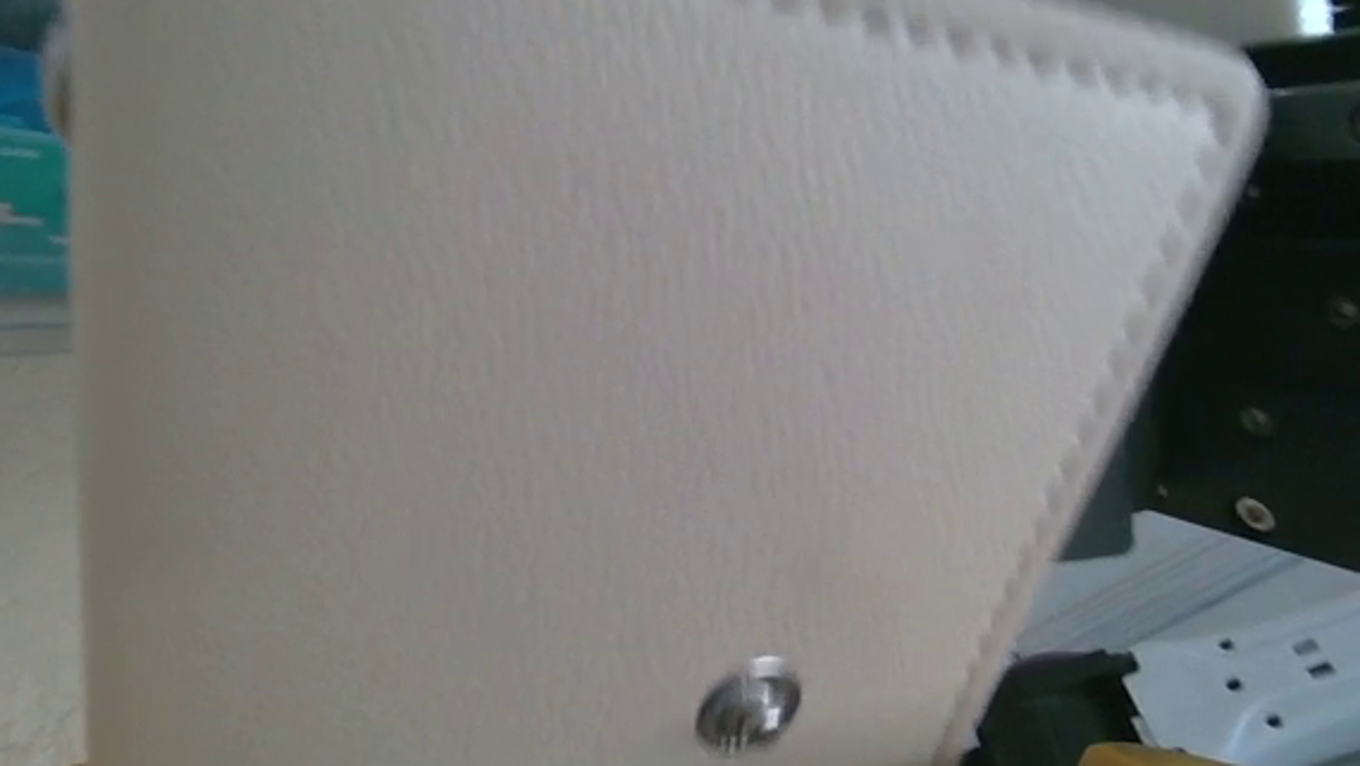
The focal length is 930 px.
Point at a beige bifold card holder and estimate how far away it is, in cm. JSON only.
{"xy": [626, 311], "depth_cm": 5.7}
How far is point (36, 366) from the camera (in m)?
0.32
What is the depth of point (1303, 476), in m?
0.12
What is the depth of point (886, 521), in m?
0.07
